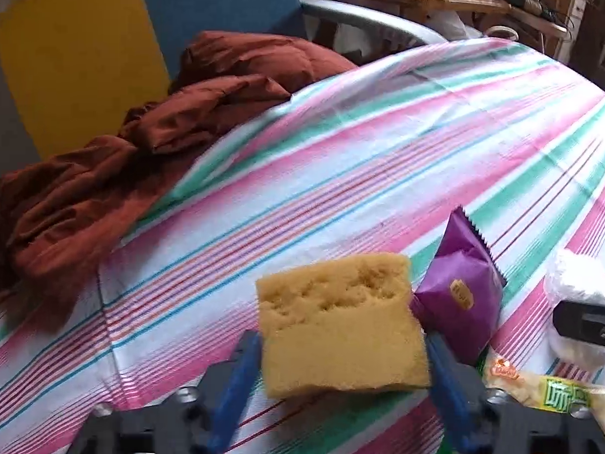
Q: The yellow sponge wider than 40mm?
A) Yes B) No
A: A)
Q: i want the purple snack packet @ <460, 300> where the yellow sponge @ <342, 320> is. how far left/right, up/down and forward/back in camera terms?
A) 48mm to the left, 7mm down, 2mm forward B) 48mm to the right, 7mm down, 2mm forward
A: A)
